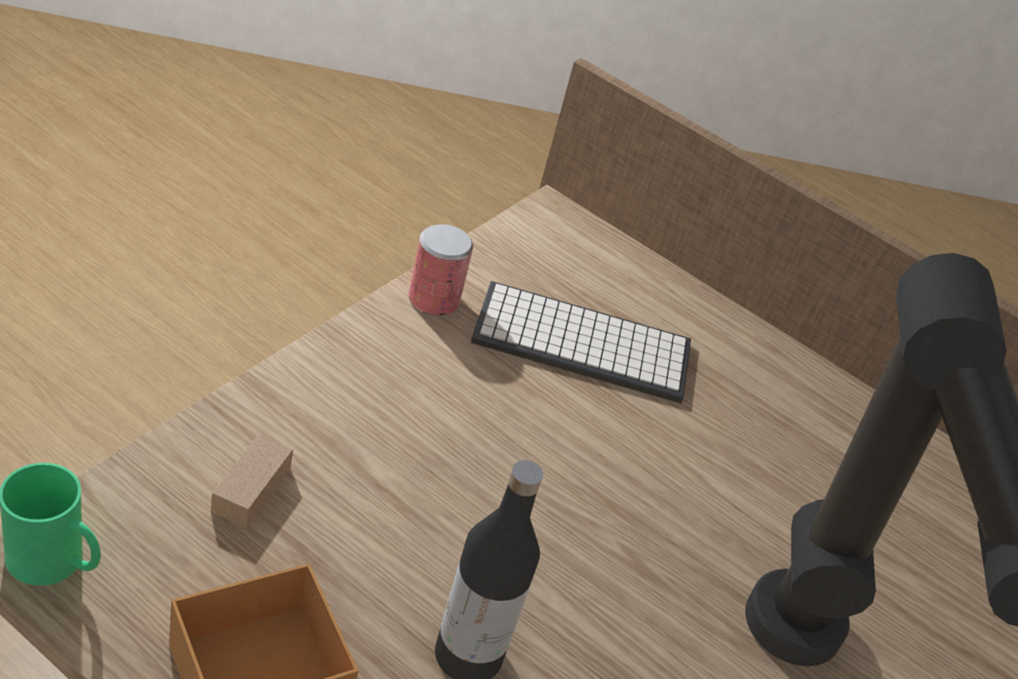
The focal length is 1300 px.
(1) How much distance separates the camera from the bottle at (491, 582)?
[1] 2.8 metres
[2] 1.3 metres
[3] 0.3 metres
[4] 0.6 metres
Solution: 2
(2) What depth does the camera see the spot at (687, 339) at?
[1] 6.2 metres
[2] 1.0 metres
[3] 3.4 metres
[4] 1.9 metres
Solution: 4
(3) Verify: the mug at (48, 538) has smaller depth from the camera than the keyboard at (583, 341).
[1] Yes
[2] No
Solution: 1
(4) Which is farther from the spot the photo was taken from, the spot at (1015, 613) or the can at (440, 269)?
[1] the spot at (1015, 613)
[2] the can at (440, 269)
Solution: 2
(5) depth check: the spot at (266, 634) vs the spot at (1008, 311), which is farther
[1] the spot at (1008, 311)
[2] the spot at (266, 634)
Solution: 1
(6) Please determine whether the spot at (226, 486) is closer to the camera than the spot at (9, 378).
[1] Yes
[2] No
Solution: 1
